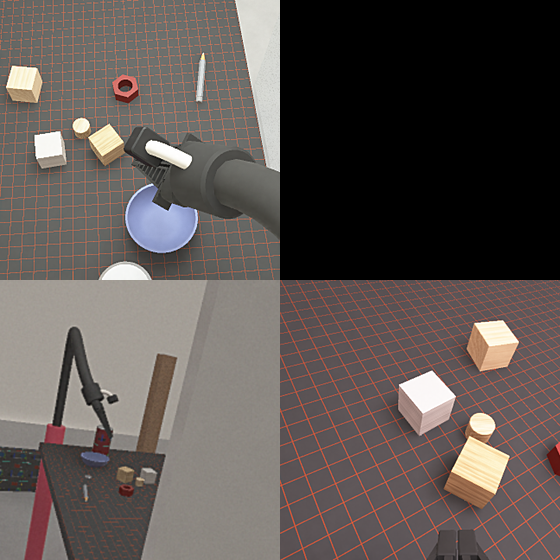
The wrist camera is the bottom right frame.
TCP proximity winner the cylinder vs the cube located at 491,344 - The cylinder.
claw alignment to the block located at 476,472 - 1.7 centimeters right, then 0.2 centimeters up.
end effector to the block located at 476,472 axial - 11.2 centimeters.
